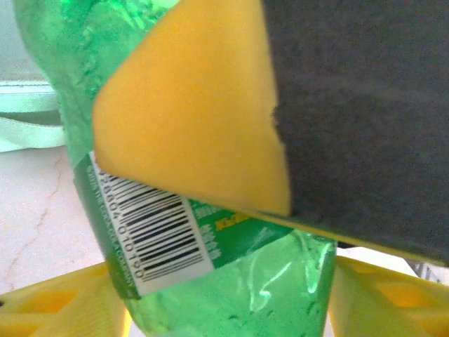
Straight-line distance, gripper fingertips to the barcode-labelled bottle at <231, 281>? [cm] No need to be exact. 4 cm
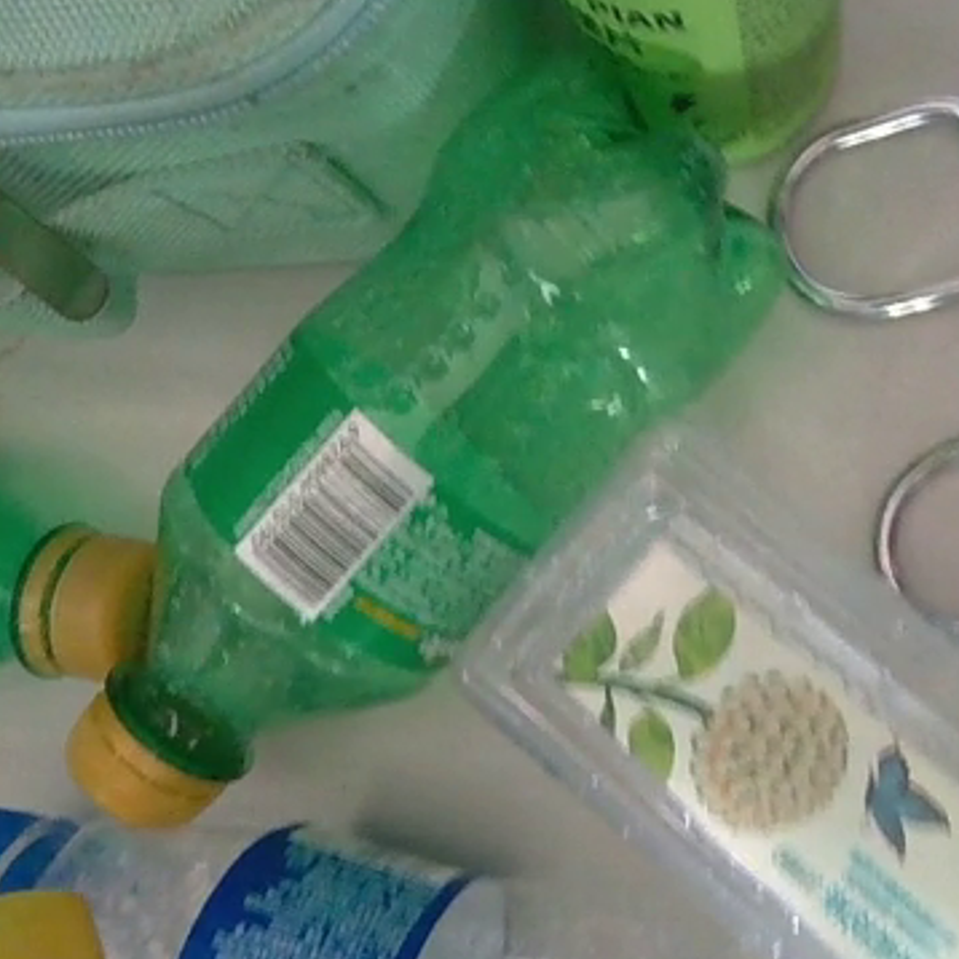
Straight-line distance, gripper fingertips to the green bottle? [cm] No need to be exact. 9 cm
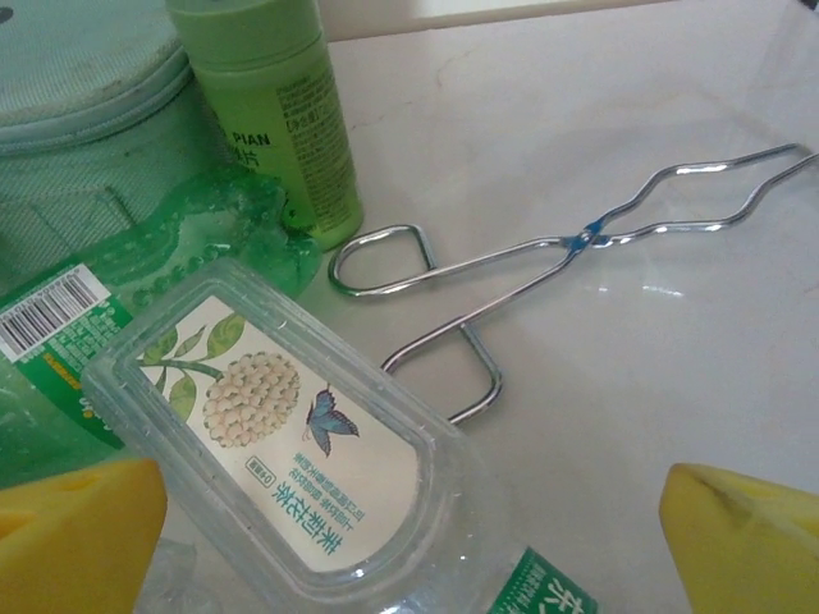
Straight-line distance, gripper fingertips to the flower label? [cm] No need to be exact. 3 cm
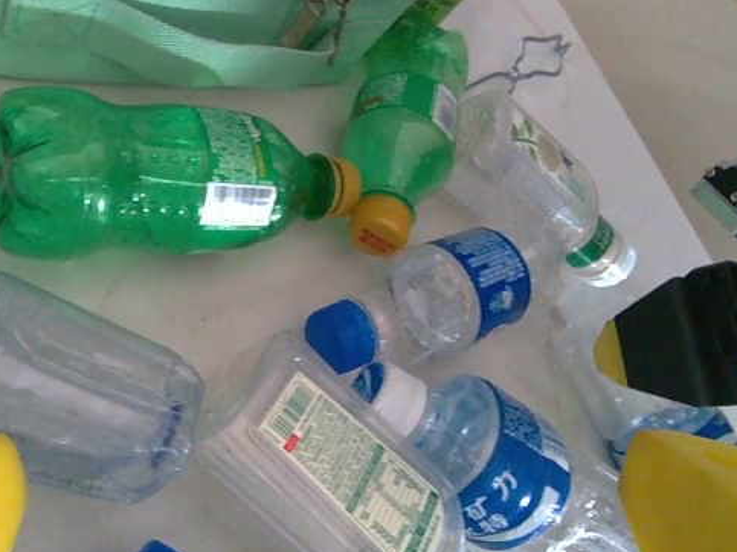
Straight-line distance, gripper fingertips to the plastic bottles at <333, 464>? [cm] No need to be exact. 11 cm
